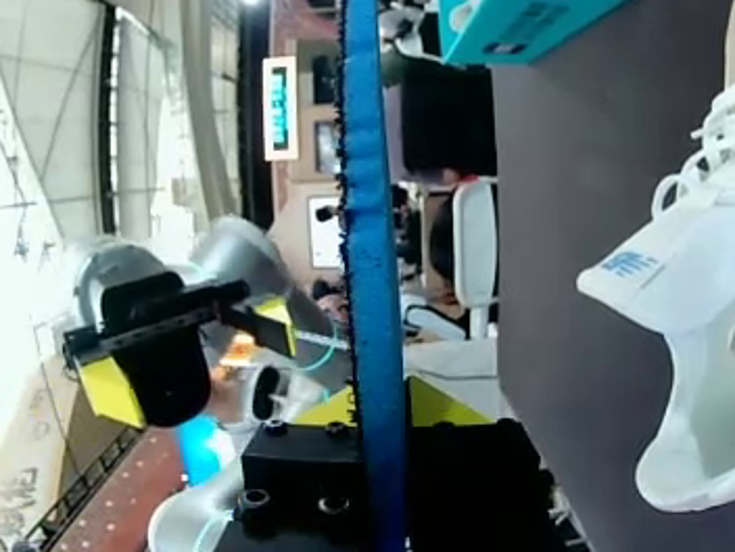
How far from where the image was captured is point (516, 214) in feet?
2.516

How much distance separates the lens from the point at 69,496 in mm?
3877

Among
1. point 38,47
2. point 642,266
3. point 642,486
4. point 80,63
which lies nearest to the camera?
point 642,266

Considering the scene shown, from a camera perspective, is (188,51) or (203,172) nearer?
(188,51)

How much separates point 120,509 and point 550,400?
11.963 feet

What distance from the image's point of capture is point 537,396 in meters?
0.702

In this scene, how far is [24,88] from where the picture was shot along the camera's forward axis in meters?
3.785

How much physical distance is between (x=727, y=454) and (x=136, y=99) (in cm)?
699.6

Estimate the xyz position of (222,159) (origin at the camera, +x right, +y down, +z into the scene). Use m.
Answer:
(-2.290, -1.756, 6.439)

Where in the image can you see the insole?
(366, 164)

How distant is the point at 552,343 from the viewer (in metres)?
0.627

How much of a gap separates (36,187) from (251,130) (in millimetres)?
3624

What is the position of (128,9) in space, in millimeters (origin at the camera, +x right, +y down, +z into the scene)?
(-3666, -3785, 4941)

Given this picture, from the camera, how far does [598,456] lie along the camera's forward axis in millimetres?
464

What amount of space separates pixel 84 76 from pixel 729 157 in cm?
689.7

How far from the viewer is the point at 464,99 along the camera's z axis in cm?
169.5

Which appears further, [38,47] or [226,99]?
[226,99]

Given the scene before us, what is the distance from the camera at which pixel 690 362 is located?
0.193 meters
